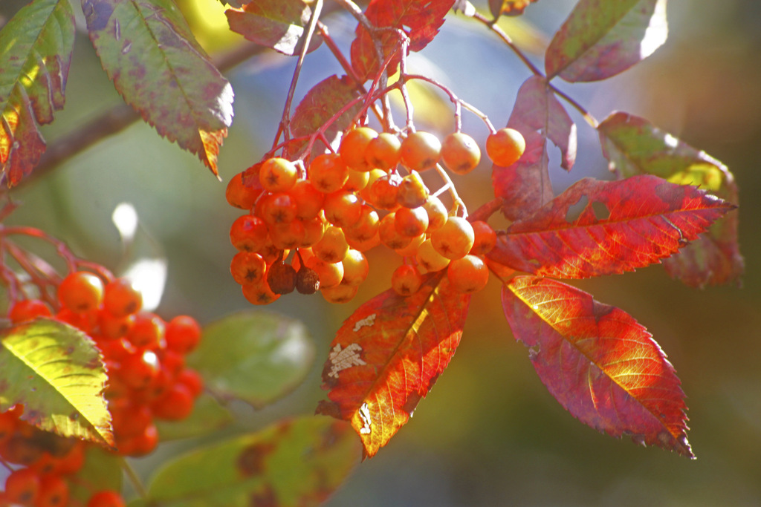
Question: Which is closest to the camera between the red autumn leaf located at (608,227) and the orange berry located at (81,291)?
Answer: The closer one is the red autumn leaf.

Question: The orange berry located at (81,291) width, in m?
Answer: Something like 0.010 meters.

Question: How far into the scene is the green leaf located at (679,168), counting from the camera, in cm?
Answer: Around 20.4 centimeters.

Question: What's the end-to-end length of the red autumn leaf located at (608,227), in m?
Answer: Best guess, 0.049 meters.

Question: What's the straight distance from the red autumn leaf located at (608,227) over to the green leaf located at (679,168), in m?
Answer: Close to 0.053 meters.

